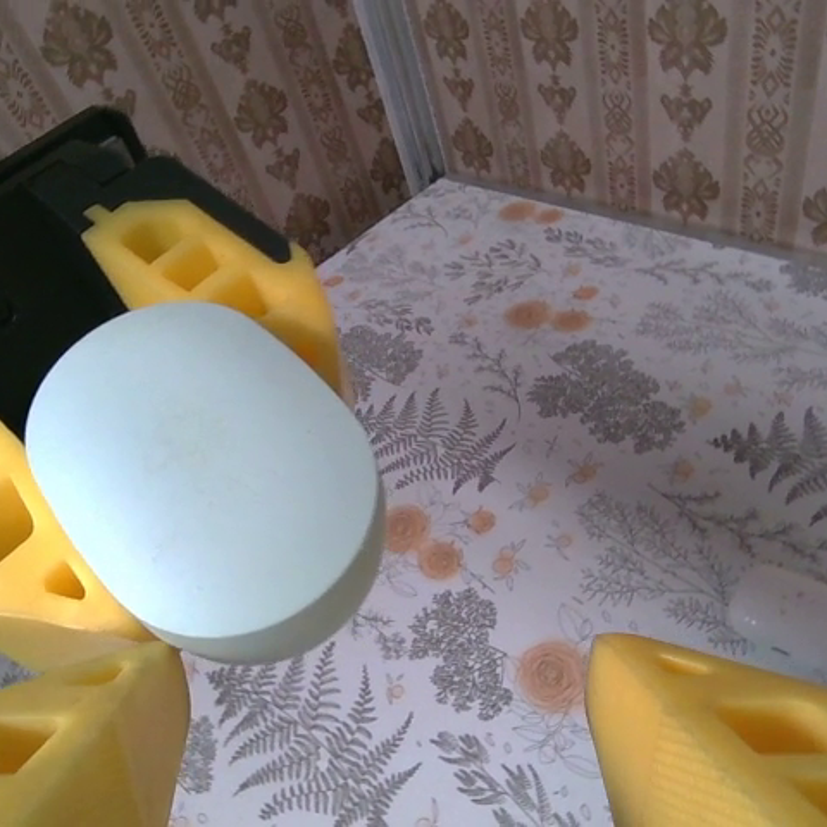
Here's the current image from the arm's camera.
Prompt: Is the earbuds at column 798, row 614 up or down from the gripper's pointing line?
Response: down

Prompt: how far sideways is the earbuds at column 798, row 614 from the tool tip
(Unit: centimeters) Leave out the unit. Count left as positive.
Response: -21.2

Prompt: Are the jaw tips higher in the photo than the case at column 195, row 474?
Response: no

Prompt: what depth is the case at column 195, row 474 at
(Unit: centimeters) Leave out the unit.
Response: 8.8

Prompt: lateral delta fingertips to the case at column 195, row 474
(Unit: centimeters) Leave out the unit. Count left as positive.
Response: 2.5

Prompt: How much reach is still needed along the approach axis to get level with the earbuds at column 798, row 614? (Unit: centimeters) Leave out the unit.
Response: 19.2

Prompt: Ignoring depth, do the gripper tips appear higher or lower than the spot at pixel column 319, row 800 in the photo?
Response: higher

